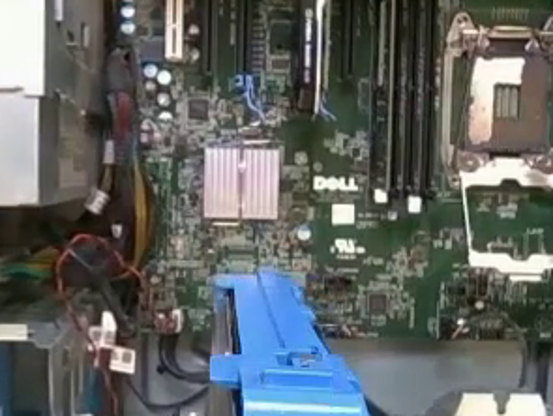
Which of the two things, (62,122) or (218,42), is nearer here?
(62,122)

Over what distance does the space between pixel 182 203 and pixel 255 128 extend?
0.204 feet

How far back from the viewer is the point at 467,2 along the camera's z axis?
0.453 meters

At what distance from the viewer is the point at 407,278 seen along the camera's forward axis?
457mm

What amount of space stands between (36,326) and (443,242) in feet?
0.822

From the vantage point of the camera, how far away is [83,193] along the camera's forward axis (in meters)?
0.392

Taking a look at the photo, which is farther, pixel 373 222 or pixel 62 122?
pixel 373 222

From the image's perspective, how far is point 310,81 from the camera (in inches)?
14.77

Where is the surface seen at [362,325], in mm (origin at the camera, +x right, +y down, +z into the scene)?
(52, 71, 457)

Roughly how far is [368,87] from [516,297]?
0.157 metres

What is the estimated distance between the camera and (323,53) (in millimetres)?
375

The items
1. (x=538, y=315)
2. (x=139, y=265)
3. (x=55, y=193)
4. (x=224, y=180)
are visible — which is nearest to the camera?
(x=55, y=193)

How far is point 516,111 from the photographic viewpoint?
45.7 centimetres

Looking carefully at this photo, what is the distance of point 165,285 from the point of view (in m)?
0.446

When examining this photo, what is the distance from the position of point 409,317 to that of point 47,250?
21.9 centimetres

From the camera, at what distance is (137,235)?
15.02 inches

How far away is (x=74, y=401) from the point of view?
0.356 meters

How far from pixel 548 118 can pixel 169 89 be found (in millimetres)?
226

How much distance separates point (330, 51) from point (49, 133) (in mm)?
197

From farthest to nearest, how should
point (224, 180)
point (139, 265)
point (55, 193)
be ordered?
point (224, 180) > point (139, 265) > point (55, 193)

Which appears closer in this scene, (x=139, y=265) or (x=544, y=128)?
(x=139, y=265)

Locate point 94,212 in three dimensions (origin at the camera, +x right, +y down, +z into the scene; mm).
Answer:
(-108, 3, 435)

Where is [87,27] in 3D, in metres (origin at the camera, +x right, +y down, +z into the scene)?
(-0.099, -0.095, 0.383)
